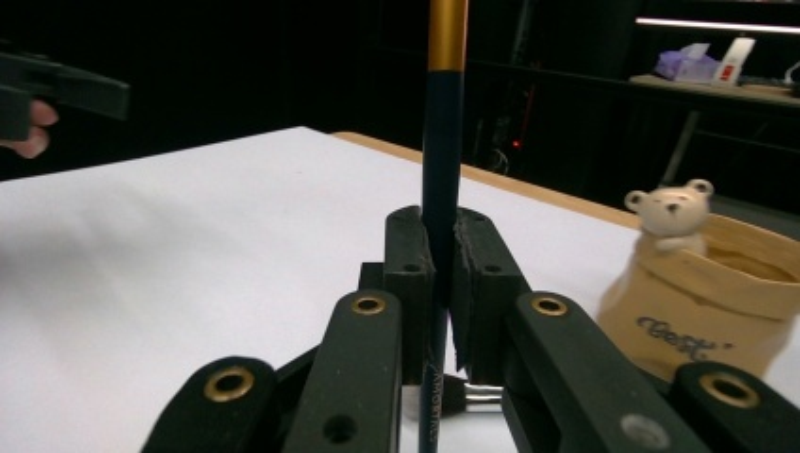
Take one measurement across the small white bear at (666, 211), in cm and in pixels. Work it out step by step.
Actual size: about 3.0 cm
Edge pixels: (663, 250), (669, 188)
Apparent size = sqrt((669 - 663)^2 + (250 - 188)^2) = 62 px
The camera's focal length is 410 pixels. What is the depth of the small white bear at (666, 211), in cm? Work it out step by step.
Distance from the camera = focal length * actual size / apparent size = 410 * 3.0 / 62 = 19.8 cm
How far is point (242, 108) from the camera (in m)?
1.306
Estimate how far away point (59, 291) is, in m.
0.262
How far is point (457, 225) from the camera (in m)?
0.084
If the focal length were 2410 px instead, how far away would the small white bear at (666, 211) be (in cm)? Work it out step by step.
Distance from the camera = focal length * actual size / apparent size = 2410 * 3.0 / 62 = 116.6 cm
